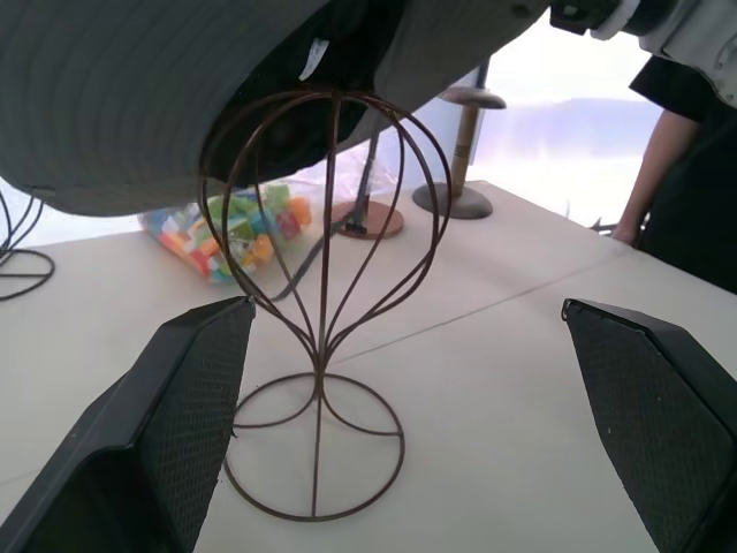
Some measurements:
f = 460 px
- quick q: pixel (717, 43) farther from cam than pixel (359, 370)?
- no
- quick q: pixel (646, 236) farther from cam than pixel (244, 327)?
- yes
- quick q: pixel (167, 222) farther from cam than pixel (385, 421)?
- yes
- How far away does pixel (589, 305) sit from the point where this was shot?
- Depth: 9.5 cm.
